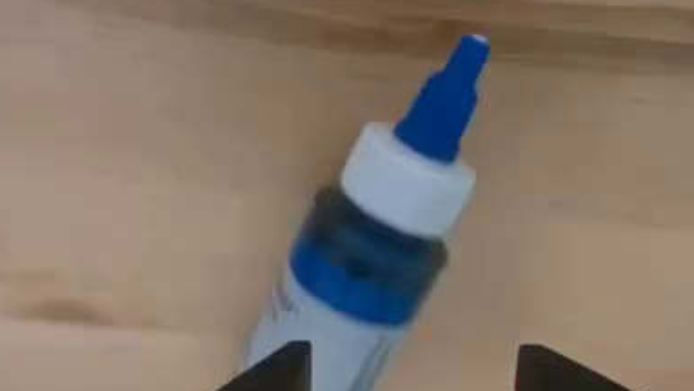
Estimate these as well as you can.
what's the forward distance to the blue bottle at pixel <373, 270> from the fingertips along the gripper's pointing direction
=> ~1.0 inches
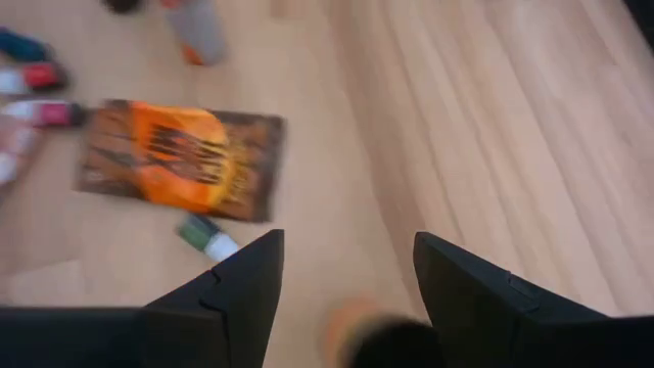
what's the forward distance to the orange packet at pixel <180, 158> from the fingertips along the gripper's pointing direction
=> ~4.7 inches
